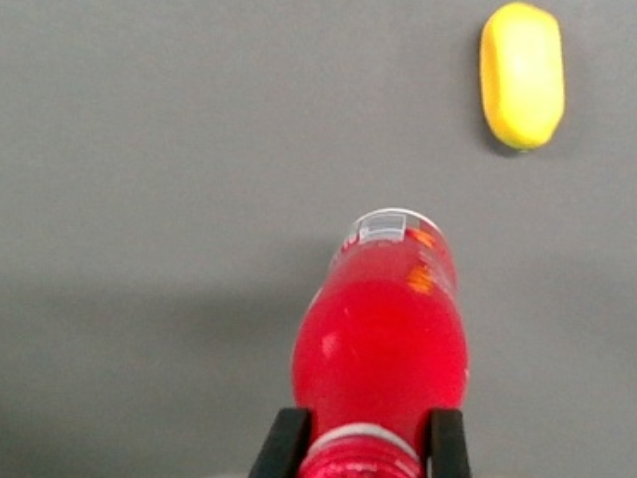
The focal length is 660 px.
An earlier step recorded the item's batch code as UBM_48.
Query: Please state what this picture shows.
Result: The picture shows a red bottle between two dark gripper fingers, with a yellow object on the grey surface beyond it.
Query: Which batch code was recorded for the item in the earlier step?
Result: UBM_48
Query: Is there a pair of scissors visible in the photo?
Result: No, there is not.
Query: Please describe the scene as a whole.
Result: A plain grey surface fills the background, with a soft shadow on the left side. A red bottle with a printed label lies between two black gripper fingers at the bottom of the view. A rounded, elongated yellow object rests near the upper right.
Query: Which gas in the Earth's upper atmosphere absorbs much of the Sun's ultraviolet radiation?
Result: Ozone absorbs much of the Sun's ultraviolet radiation.
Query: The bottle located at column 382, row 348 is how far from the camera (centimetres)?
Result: 16.7 cm
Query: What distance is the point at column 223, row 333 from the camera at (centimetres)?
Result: 46.3 cm
